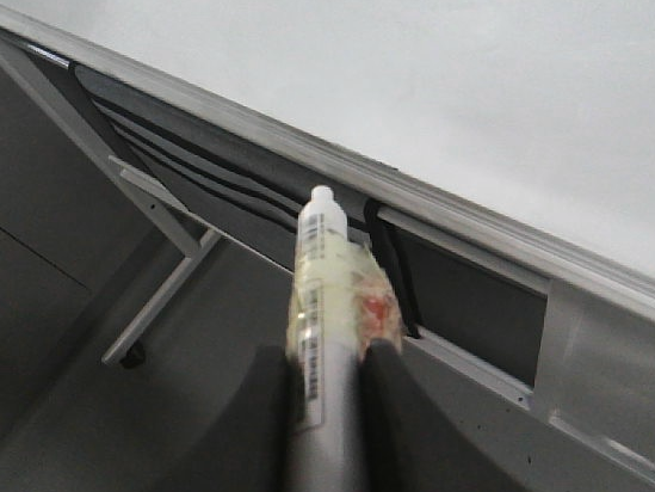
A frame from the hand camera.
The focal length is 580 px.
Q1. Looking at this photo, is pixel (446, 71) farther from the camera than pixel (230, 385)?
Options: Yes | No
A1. No

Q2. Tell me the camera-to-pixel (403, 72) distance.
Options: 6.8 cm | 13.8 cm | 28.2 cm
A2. 28.2 cm

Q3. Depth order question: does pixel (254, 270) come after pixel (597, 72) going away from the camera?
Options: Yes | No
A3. Yes

